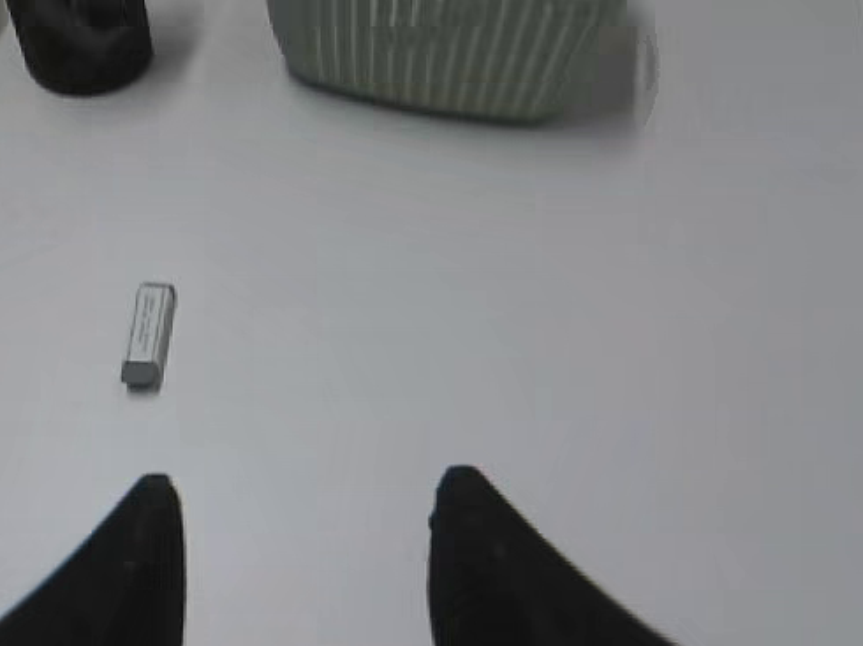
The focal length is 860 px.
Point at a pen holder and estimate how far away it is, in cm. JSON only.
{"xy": [78, 25], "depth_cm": 46.6}
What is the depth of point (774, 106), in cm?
50.0
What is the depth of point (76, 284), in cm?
42.2
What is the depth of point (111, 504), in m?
0.36
